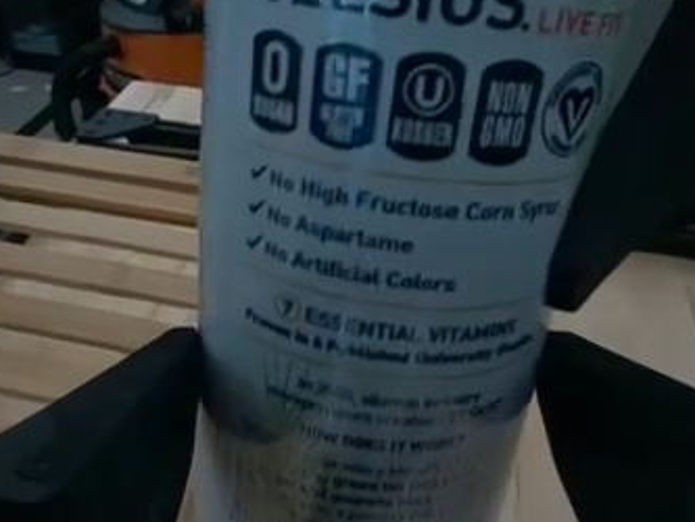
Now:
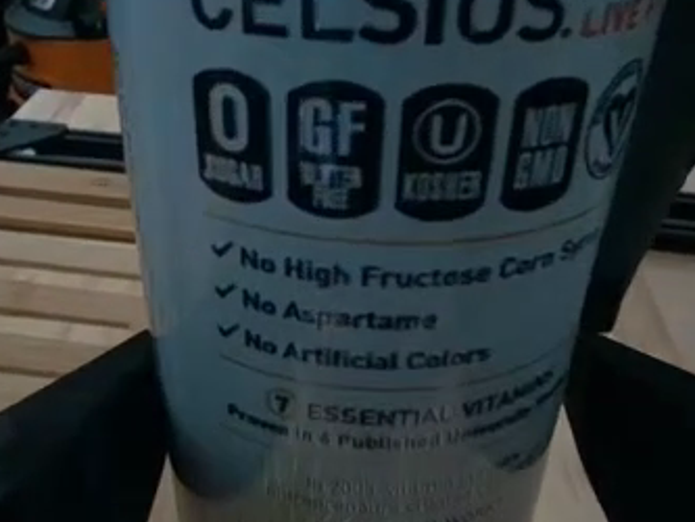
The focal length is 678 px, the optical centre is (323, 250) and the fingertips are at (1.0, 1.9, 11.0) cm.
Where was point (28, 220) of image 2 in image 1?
[121, 203]
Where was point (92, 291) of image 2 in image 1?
[175, 274]
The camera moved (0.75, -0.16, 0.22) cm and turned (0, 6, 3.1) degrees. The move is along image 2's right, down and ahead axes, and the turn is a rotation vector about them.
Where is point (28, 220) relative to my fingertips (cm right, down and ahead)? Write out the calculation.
In image 1: (121, 203)
Lens distortion: small, but the shift is too small to rely on once the turn is undone
Depth by eye ≈ 28.9 cm
Right of the camera = (x - centre x) * depth / focal length = (28 - 323) * 28.9 / 678 = -12.6 cm
Down from the camera = (y - centre y) * depth / focal length = (220 - 250) * 28.9 / 678 = -1.3 cm
From the fingertips = (right, down, depth) - fingertips = (-12.6, -1.3, 28.9) - (1.0, 1.9, 11.0) = (-13.6, -3.2, 17.9) cm
If I closed now, would that point be between the fingertips? no
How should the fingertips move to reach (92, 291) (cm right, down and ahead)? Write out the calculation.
In image 1: (175, 274)
Lens distortion: small
Without the rotation = (175, 274) rotated by (0, -6, -3.1) degrees = (100, 285)
Parallax in x = 100 - 92 = 8 px, too small to triangulate
Depth by eye ≈ 25.8 cm
Right of the camera = (x - centre x) * depth / focal length = (92 - 323) * 25.8 / 678 = -8.8 cm
Down from the camera = (y - centre y) * depth / focal length = (291 - 250) * 25.8 / 678 = 1.6 cm
From the fingertips = (right, down, depth) - fingertips = (-8.8, 1.6, 25.8) - (1.0, 1.9, 11.0) = (-9.8, -0.3, 14.8) cm
If I closed now, would that point be between the fingertips? no
